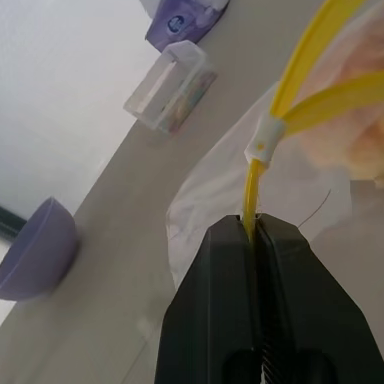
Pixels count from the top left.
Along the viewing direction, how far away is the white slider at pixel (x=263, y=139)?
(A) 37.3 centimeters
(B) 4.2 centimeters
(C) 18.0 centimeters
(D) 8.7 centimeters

(D)

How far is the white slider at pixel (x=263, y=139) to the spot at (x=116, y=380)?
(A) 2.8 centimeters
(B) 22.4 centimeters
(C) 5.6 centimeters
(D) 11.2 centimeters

(B)

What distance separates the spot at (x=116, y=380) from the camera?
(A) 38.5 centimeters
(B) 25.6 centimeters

(B)

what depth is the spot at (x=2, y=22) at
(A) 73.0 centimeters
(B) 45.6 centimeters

(A)

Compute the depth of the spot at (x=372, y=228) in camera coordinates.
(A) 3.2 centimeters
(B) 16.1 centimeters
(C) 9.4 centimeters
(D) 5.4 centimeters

(B)

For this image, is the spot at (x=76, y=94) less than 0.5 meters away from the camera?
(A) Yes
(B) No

(B)

